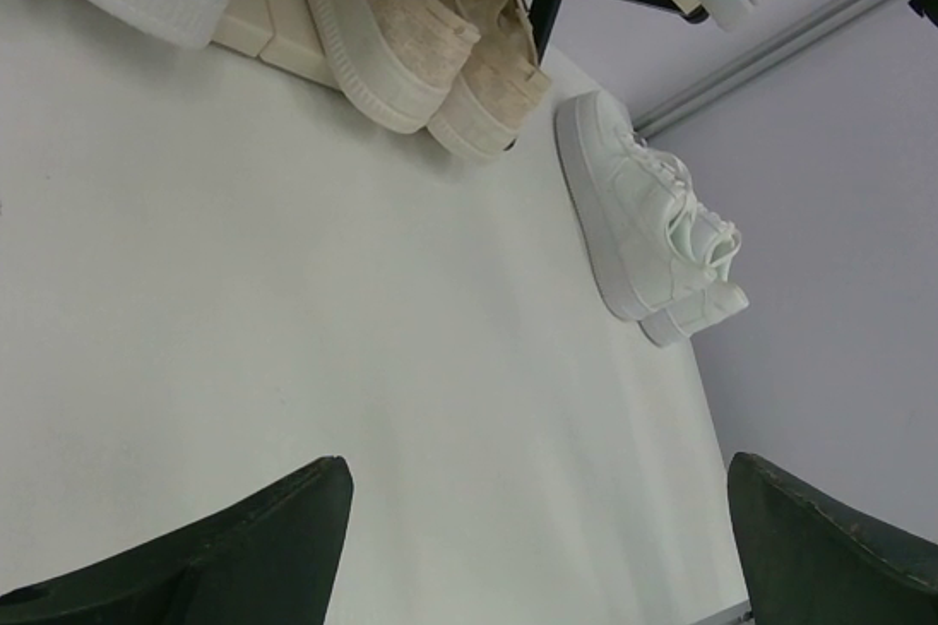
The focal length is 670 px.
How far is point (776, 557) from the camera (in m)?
0.118
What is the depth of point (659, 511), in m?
0.677
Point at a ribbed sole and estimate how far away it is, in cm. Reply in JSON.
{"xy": [343, 16], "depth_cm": 43.0}
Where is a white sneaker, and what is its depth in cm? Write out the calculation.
Location: (632, 192)
Opposite edges: (579, 217), (690, 183)
Span in the image = √((690 - 579)² + (217 - 183)²) = 116 px
Actual span ≈ 12.2 cm
Depth = focal length × actual span / span in the image = 670 × 12.2 / 116 = 70.5 cm
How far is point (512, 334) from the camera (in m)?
0.567
